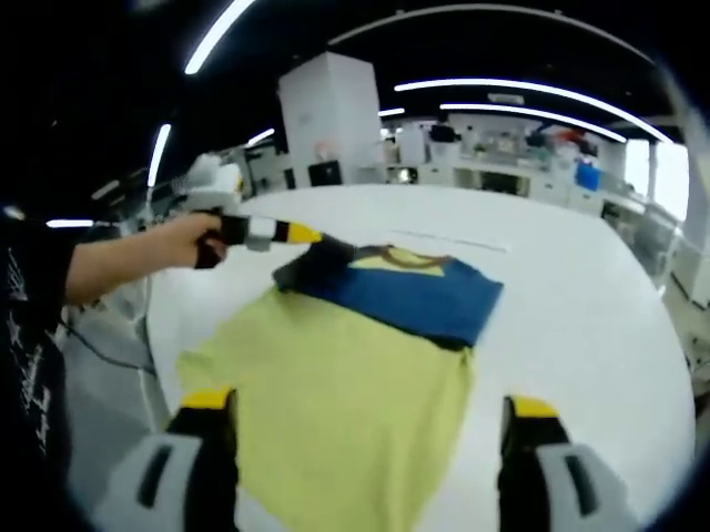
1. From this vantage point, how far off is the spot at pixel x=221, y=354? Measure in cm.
~27 centimeters.
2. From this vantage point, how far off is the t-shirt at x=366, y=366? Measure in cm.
~24 centimeters.
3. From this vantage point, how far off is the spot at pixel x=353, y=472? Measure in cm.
~14 centimeters.
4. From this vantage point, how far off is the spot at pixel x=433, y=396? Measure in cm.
~19 centimeters.
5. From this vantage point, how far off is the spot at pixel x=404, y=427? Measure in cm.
~17 centimeters.
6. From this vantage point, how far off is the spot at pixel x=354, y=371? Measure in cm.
~23 centimeters.
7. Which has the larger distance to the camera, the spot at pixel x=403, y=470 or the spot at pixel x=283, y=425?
The spot at pixel x=283, y=425.
